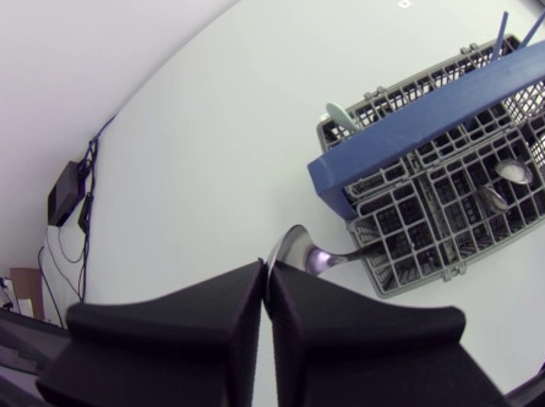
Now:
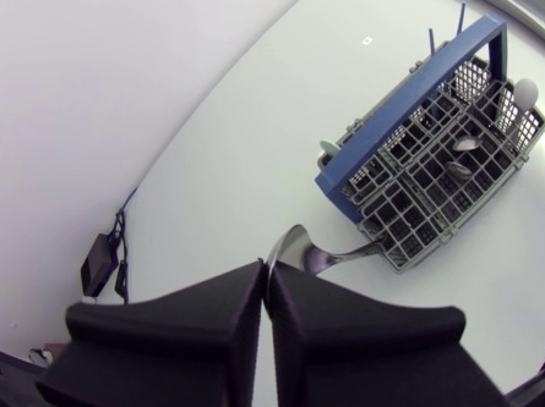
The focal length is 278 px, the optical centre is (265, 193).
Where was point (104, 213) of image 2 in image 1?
[77, 139]
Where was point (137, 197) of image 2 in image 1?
[114, 126]
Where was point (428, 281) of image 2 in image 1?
[409, 298]
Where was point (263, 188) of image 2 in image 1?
[246, 143]
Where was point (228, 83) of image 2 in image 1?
[232, 18]
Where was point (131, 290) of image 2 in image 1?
[93, 228]
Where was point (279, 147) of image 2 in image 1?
[274, 99]
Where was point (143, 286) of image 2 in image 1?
[105, 224]
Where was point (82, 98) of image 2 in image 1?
[68, 15]
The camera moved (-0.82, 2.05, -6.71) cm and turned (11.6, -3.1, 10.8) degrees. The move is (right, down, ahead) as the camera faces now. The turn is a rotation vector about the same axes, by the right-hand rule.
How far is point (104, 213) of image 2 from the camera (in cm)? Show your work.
Match in image 1: (77, 139)
Lens distortion: too large to triangulate
Depth by eye ≈ 79.4 cm
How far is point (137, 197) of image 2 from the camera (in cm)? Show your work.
Match in image 1: (114, 126)
Lens distortion: too large to triangulate
Depth by eye ≈ 77.4 cm
